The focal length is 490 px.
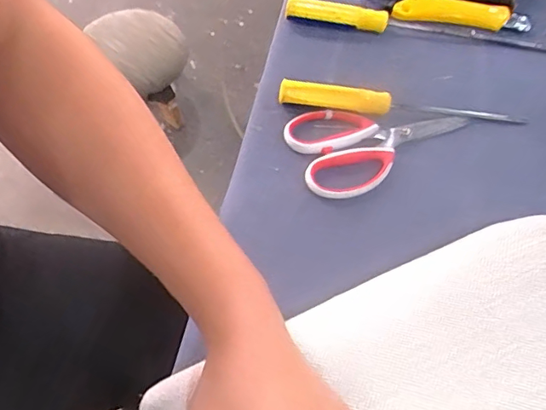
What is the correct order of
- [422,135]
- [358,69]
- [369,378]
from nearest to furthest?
[369,378]
[422,135]
[358,69]

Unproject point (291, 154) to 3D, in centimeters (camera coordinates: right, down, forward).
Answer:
(1.8, -5.0, 49.7)

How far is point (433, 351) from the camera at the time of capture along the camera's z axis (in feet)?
1.169

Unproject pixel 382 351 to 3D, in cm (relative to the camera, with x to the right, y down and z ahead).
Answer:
(7.4, 10.0, 35.6)

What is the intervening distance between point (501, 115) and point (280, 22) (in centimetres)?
26.6

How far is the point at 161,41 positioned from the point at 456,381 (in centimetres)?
127.9

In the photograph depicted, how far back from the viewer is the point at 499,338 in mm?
363

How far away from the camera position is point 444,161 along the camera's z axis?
510 mm

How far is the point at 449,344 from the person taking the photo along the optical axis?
14.15 inches

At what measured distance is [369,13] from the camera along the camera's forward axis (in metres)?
0.591

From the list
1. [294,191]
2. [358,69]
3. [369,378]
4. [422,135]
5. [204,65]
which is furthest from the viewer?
[204,65]

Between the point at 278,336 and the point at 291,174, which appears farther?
the point at 291,174

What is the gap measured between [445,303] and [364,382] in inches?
3.33

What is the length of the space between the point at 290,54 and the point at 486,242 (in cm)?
31.5

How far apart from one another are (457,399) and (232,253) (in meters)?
0.174

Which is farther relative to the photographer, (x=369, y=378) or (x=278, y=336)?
(x=369, y=378)

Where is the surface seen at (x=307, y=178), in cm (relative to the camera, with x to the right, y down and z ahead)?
(3.2, -2.6, 47.8)

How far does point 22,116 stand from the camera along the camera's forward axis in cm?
30.9

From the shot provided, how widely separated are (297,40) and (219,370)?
432mm

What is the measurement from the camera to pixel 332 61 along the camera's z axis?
58.9 cm

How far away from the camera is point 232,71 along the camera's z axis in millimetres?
1591

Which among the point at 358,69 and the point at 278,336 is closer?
the point at 278,336

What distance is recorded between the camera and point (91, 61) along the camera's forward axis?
30.8cm
